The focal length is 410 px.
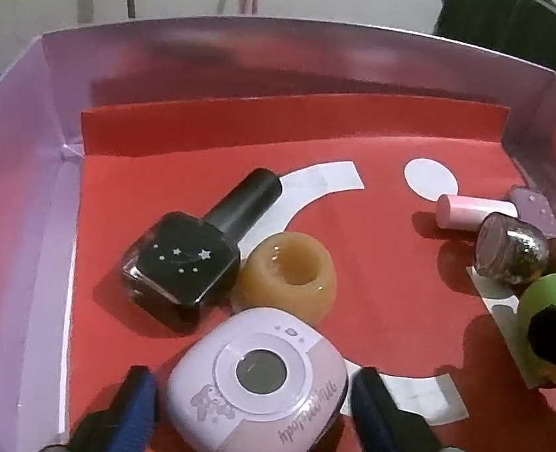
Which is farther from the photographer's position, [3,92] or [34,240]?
[34,240]

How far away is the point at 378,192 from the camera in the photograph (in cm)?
20.3

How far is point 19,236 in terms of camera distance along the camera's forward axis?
133mm

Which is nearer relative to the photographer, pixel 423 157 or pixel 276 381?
pixel 276 381

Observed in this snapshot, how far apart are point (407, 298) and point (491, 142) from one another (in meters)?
0.152

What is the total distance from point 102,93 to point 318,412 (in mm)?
171

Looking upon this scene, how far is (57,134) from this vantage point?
184 millimetres

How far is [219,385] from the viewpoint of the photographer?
9.9cm

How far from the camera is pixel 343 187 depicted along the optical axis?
201 millimetres

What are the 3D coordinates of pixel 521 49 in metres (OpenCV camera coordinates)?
(0.780, -0.583, 1.062)

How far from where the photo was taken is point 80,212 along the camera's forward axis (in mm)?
168

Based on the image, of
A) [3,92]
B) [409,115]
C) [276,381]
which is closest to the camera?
[276,381]

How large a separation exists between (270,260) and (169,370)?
0.168 ft

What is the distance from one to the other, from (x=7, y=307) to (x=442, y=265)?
0.178 metres

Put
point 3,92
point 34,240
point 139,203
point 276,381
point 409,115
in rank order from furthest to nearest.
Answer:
point 409,115, point 139,203, point 34,240, point 3,92, point 276,381

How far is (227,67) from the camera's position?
0.624 ft

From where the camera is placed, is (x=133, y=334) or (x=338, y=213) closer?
(x=133, y=334)

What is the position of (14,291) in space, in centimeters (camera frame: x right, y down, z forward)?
(-9.3, 2.1, 12.2)

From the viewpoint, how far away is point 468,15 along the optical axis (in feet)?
4.101

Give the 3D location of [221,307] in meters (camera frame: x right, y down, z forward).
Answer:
(-0.020, 0.029, 0.144)

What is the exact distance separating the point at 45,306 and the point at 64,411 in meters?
0.043

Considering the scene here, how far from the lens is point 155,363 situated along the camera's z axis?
0.418ft

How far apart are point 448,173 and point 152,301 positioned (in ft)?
0.569
